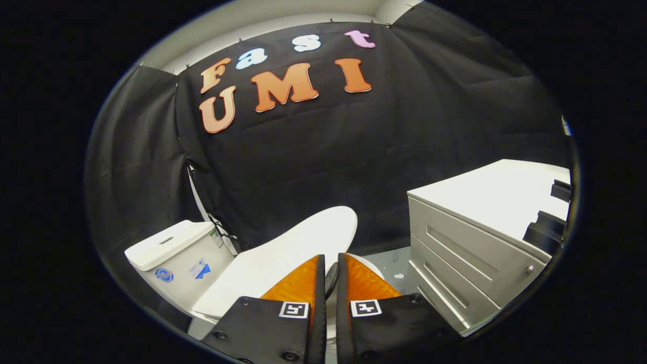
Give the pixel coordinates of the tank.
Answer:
(172,255)

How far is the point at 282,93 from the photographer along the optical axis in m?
0.887

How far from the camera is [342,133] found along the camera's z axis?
94.3 cm

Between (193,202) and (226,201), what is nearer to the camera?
(193,202)

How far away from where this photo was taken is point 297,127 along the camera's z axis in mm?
947

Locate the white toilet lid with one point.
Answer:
(299, 243)

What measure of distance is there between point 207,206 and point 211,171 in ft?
1.066

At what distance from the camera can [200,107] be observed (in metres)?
0.921

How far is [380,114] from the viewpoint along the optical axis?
35.34 inches

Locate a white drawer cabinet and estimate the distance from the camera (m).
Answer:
(461,243), 0.212 m

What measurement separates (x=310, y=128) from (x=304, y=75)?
1.354 feet

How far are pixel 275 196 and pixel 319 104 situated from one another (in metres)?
0.716

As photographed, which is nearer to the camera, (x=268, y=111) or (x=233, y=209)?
(x=268, y=111)

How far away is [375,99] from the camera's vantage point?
2.865 feet

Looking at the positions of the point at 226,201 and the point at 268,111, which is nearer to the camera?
the point at 268,111

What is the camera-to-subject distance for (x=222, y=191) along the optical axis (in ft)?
3.789

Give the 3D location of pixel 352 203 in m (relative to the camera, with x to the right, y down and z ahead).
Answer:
(0.187, 0.158, 1.069)

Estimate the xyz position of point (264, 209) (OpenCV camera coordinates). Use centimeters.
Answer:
(-41.3, 20.9, 111.6)

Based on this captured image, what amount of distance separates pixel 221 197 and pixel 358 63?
146.7cm

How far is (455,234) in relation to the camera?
0.751 feet
